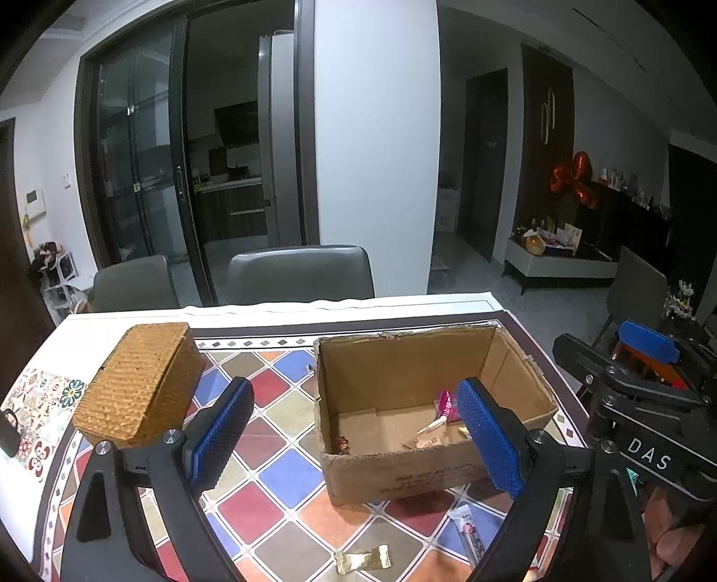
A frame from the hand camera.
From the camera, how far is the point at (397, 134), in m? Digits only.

1.091

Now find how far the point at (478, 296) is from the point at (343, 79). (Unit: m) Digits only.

1.083

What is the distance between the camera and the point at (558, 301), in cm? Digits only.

200.8

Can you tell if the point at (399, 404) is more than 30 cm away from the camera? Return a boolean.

true

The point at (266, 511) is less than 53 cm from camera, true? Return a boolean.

true

